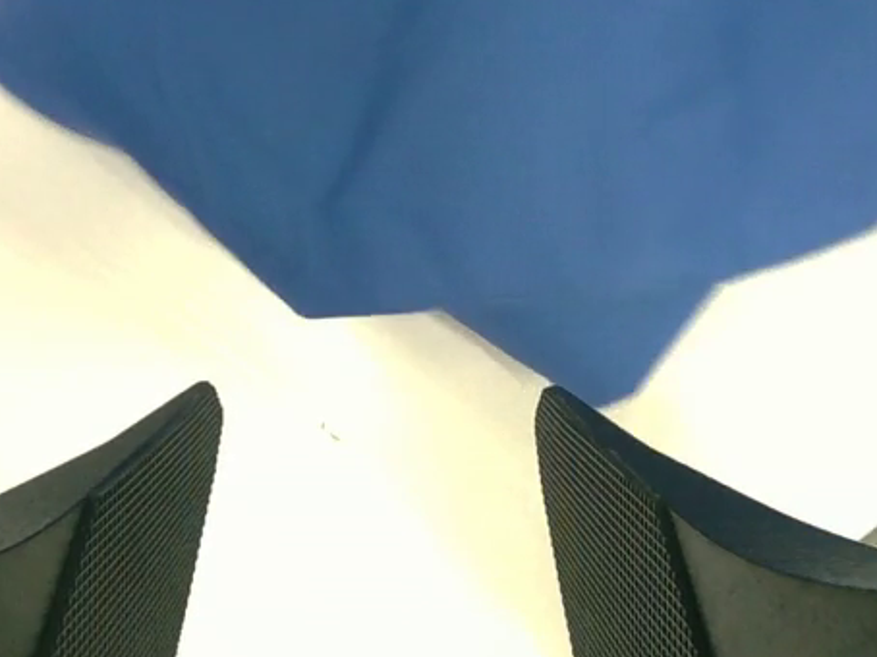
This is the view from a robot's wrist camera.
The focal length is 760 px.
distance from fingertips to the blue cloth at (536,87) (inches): 4
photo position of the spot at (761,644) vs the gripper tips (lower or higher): lower
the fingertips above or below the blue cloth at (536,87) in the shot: below
